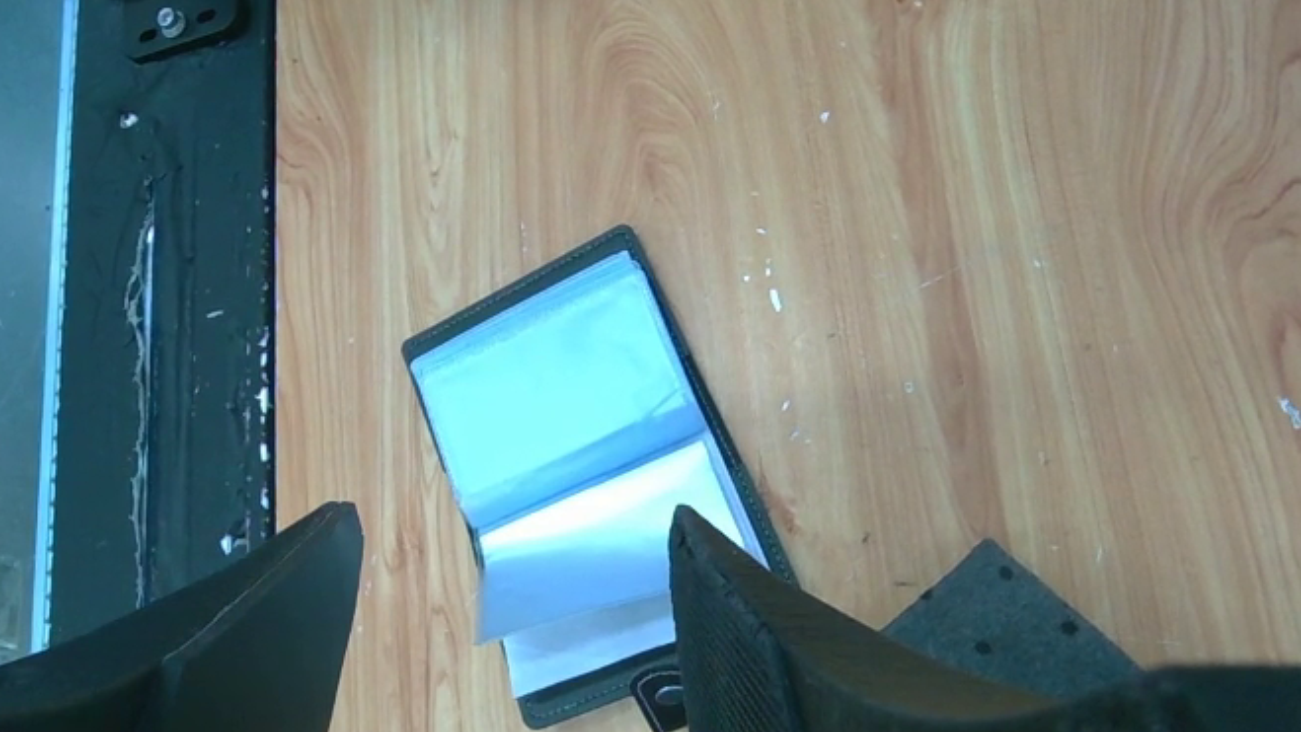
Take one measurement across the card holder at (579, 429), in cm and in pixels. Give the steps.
True size ≈ 10.0 cm
Edge pixels: (479, 556), (729, 438)
Apparent size = √((729 − 479)² + (556 − 438)²) = 276 px
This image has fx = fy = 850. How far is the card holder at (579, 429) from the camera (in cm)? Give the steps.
Depth = focal length × true size / apparent size = 850 × 10.0 / 276 = 30.8 cm
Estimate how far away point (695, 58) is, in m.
0.329
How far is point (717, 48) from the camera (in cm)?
32.6
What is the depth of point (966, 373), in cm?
27.8
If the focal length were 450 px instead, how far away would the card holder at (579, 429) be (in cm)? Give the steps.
Depth = focal length × true size / apparent size = 450 × 10.0 / 276 = 16.3 cm
